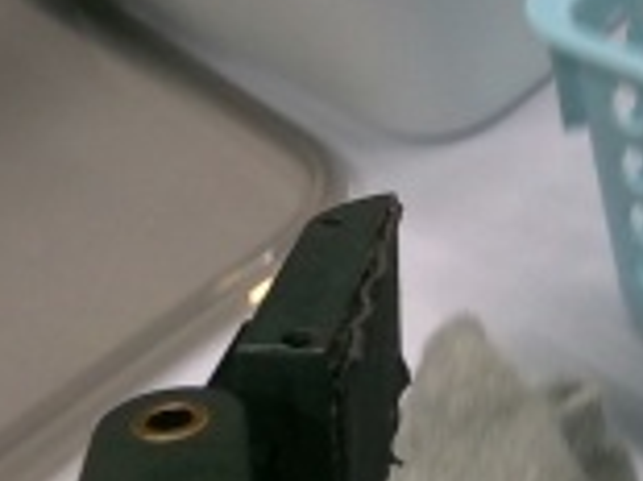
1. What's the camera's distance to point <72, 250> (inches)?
Its depth is about 11.2 in.
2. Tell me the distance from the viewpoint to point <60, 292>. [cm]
Point <60, 292> sits about 27.1 cm away.
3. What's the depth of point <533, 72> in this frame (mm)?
It's 267 mm away.
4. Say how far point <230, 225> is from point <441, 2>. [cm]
Around 8.9 cm, point to point.
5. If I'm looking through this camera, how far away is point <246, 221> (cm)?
Its depth is about 26.8 cm.
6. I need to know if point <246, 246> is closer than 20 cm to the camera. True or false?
false
